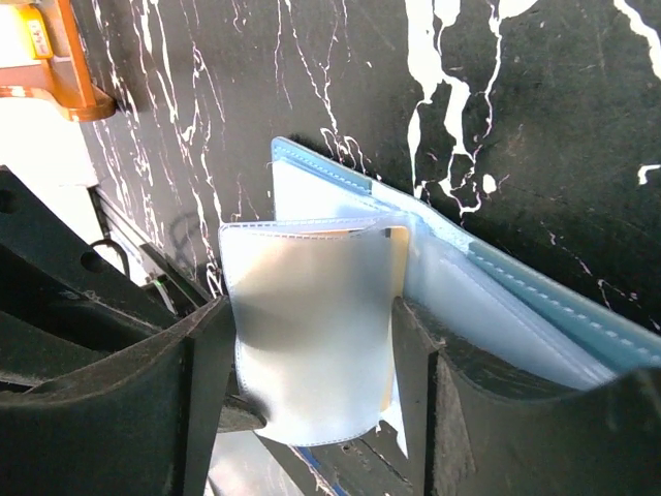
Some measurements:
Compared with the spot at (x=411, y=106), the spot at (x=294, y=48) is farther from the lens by 3.4cm.
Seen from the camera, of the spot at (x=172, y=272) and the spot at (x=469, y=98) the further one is the spot at (x=172, y=272).
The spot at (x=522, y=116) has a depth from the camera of 9.9cm.
